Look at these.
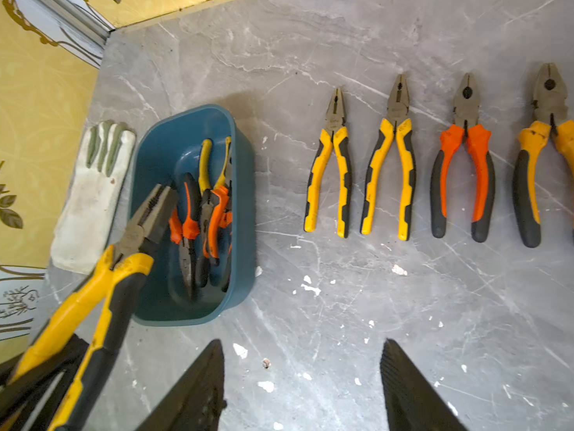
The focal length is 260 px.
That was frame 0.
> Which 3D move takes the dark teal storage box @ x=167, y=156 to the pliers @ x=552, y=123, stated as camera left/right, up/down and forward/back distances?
42.5 cm to the right, then 0.5 cm up, then 14.0 cm back
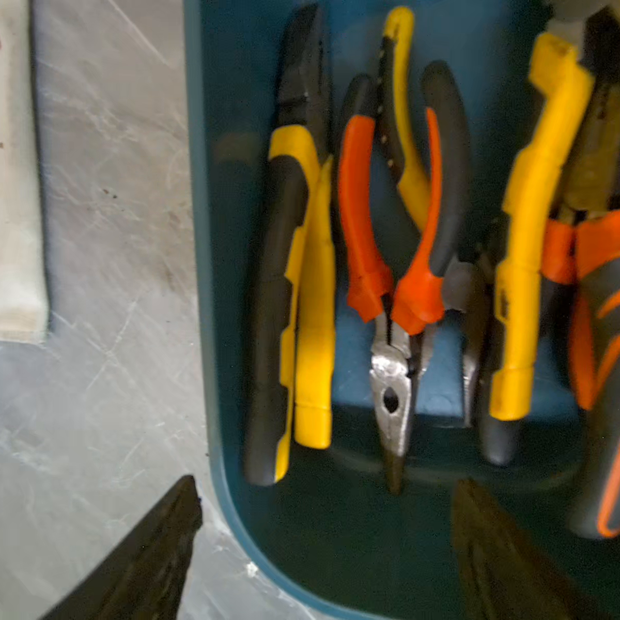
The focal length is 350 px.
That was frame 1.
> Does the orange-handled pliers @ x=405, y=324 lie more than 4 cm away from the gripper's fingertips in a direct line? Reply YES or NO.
YES
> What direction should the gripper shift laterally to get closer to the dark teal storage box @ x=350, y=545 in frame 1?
right
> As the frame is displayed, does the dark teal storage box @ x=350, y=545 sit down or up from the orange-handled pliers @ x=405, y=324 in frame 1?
down
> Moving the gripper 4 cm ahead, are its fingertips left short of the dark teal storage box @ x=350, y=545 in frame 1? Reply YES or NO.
NO
